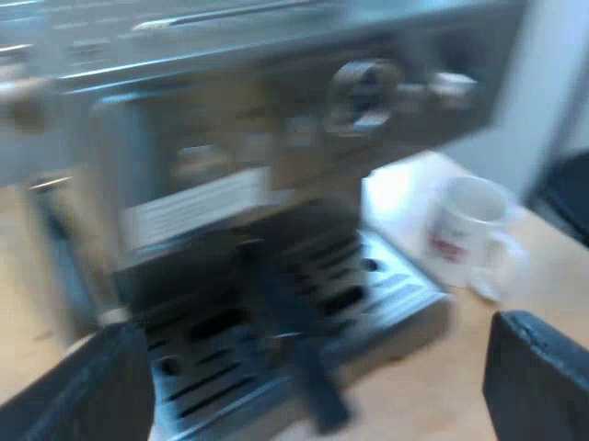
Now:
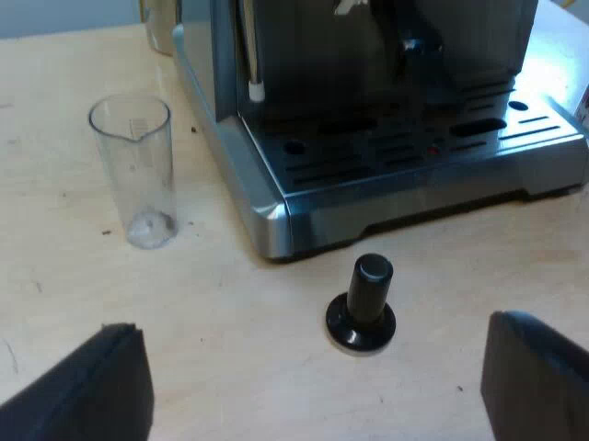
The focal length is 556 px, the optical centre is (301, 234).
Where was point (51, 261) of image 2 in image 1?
out of view
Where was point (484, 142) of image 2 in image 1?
[352, 321]
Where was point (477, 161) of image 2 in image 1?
[350, 345]
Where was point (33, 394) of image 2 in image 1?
on the gripper
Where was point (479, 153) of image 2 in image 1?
[351, 336]
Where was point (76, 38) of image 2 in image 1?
out of view
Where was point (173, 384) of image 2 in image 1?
out of view
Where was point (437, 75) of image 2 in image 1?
[319, 378]
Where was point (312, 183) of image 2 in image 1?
[193, 416]
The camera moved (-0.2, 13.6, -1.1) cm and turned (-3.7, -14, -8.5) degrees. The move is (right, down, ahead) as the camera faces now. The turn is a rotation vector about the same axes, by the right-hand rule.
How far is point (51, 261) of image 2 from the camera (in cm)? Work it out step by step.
Match in image 1: out of view, so can't triangulate
Estimated depth ≈ 42.2 cm
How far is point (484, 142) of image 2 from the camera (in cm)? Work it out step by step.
Match in image 1: (352, 321)
Lens distortion: small
Without the rotation = (352, 321) rotated by (3.7, 14, 8.5) degrees = (482, 305)
Parallax in y = 305 − 142 = 163 px
Pixels from centre = 305 − 234 = 71 px
Depth = (focal length × move down − pixels from centre × move ahead) / parallax = (556 × 13.6 − 71 × (-1.1)) / 163 = (7561.6 − (-78.1)) / 163 = 7639.7 / 163 = 46.9 cm
